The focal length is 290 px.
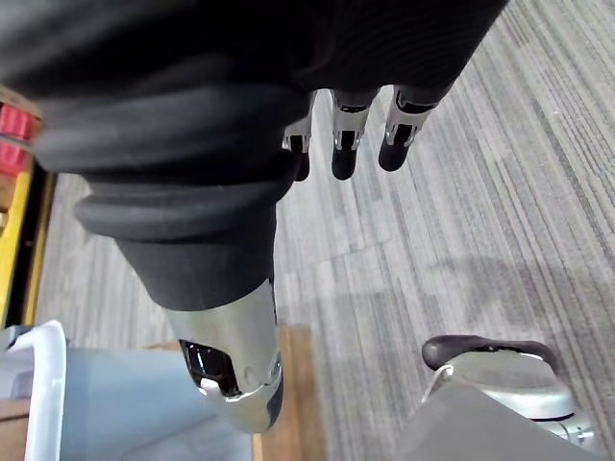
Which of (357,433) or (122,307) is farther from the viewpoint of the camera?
(122,307)

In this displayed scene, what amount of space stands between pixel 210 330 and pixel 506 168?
62.8 cm

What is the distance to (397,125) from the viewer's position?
0.143 meters

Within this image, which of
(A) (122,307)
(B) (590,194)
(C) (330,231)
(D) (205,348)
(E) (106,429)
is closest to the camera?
(D) (205,348)

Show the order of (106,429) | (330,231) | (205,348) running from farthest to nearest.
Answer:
(330,231) > (106,429) > (205,348)

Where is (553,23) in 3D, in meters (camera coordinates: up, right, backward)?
(0.422, 0.488, -0.549)

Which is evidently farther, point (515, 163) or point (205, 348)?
point (515, 163)

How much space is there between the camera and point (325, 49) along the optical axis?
5.4cm

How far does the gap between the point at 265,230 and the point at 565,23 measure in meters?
0.807

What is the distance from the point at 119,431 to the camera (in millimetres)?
307

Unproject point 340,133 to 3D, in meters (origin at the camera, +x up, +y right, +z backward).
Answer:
(0.059, 0.022, -0.157)

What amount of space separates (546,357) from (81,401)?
60.9cm

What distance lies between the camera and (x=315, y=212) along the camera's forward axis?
745 mm

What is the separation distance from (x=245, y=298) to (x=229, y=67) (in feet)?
0.155

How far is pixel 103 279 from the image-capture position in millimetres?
1364

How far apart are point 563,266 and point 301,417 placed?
20.66 inches

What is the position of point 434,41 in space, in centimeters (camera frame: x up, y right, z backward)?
(4.5, 3.0, -6.5)

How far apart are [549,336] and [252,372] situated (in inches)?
21.69

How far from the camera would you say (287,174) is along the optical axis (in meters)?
0.066

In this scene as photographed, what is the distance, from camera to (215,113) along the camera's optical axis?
0.149 feet

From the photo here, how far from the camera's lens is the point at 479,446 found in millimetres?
134

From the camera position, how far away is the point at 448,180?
1.901 ft

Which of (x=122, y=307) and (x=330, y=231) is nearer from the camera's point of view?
(x=330, y=231)
